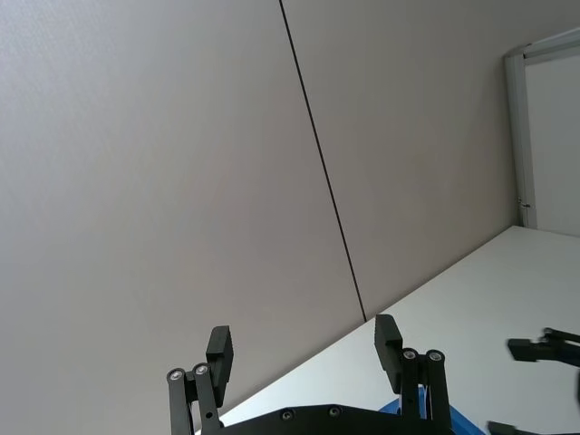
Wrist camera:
Which has the lower depth value, pixel 223,408 or pixel 566,252? -> Pixel 223,408.
Along the viewing direction, how far away is pixel 397,282? -> 25.5 inches.
Of pixel 363,101 and pixel 91,166, which sits deeper in the scene? -> Pixel 363,101.
